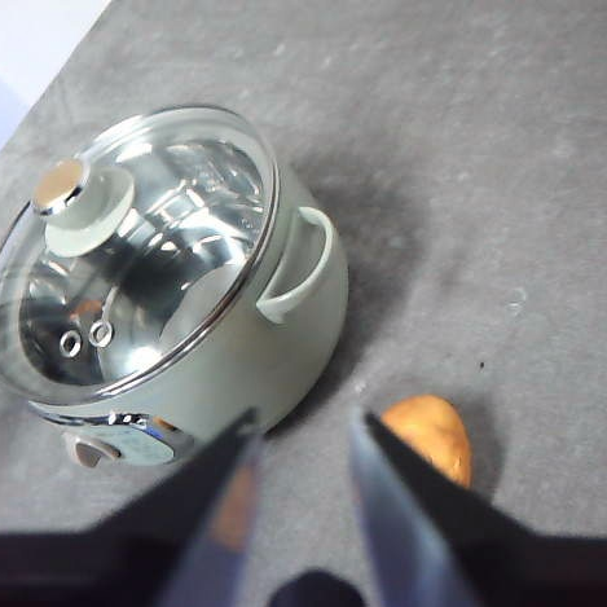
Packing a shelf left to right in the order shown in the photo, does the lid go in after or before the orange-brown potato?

before

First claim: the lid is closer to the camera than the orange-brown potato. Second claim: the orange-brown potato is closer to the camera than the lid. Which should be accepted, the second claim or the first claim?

the second claim

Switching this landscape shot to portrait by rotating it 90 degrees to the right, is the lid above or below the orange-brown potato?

above

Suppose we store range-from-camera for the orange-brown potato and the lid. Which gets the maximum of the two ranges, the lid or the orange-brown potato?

the lid

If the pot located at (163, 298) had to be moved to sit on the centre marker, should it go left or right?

right

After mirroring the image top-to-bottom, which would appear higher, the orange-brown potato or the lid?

the orange-brown potato

